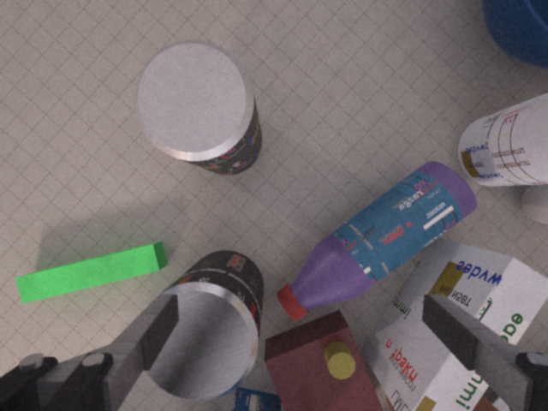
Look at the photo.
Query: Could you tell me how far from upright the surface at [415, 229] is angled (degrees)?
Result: 85°
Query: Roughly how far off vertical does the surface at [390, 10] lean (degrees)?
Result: 90°
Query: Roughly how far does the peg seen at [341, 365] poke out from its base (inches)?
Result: 0.7 inches
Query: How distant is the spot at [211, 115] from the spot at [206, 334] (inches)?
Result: 5.0 inches
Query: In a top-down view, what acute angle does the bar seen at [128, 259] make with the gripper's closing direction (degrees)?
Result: 14°
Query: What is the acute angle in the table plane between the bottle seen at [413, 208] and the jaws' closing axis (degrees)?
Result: 37°
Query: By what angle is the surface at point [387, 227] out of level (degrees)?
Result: 24°
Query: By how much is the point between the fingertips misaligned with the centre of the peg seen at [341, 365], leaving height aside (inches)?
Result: 4.0 inches
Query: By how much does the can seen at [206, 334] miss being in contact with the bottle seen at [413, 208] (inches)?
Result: 0.5 inches
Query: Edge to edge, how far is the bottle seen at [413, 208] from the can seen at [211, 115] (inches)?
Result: 3.6 inches
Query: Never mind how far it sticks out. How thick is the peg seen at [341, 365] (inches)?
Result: 0.9 inches
